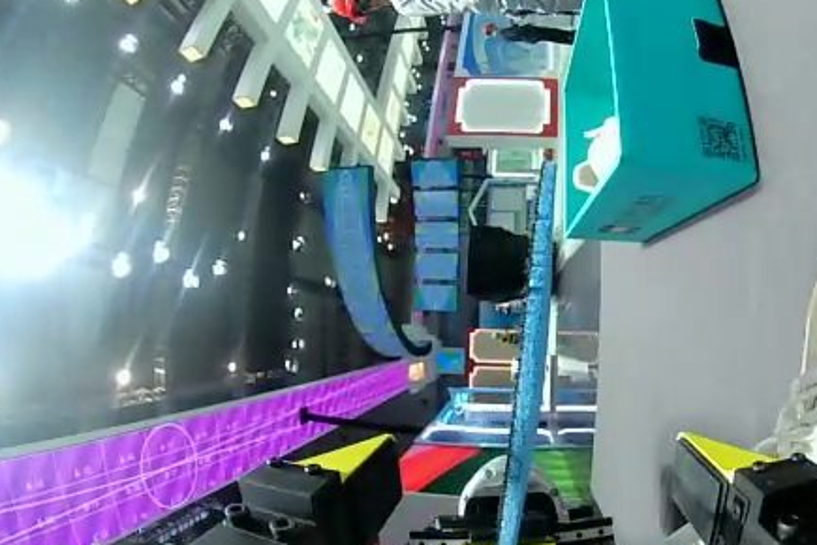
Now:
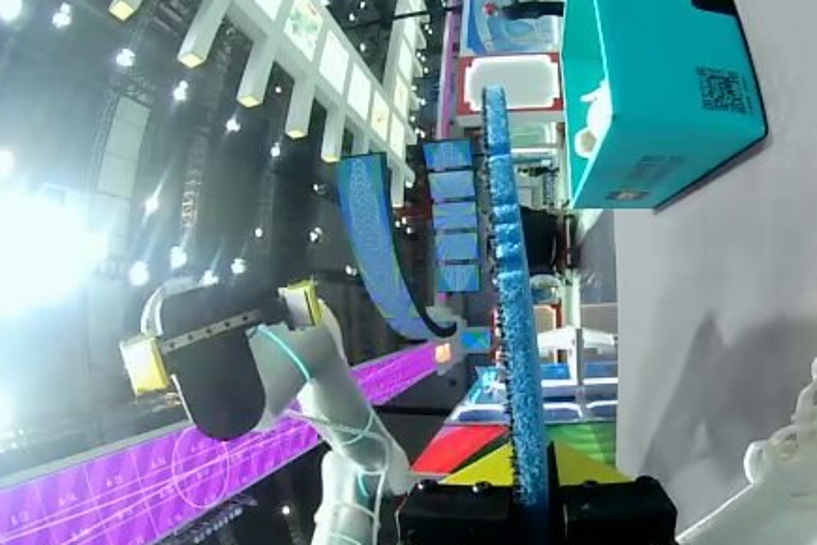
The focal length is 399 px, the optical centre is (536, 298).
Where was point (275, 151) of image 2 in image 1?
[264, 155]
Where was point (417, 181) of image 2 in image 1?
[402, 197]
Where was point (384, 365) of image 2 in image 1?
[356, 380]
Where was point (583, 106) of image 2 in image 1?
[584, 141]
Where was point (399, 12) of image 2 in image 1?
[398, 26]
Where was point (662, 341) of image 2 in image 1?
[643, 369]
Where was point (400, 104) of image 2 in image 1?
[392, 119]
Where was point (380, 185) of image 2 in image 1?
[365, 198]
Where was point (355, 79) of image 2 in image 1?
[350, 90]
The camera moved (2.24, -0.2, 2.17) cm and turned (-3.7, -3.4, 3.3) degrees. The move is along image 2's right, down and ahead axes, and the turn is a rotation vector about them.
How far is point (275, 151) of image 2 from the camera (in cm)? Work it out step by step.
Same point in image 1: (264, 155)
Lens distortion: too large to triangulate
Depth by eye ≈ 496.1 cm
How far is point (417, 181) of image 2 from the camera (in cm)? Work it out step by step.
Same point in image 1: (402, 197)
Lens distortion: too large to triangulate
Depth by eye ≈ 742.4 cm
